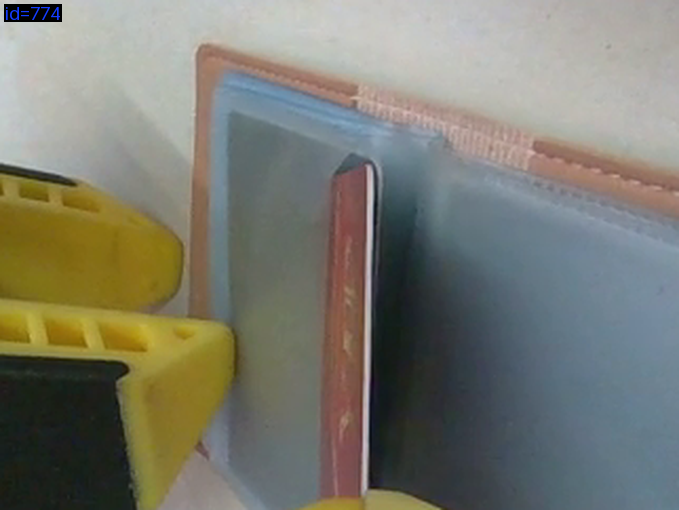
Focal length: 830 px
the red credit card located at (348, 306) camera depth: 13.2 cm
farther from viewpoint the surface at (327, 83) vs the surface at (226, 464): the surface at (226, 464)
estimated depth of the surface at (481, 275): 13.1 cm
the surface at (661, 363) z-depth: 10.7 cm
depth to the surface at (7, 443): 14.9 cm
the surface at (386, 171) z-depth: 14.5 cm
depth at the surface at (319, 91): 16.9 cm
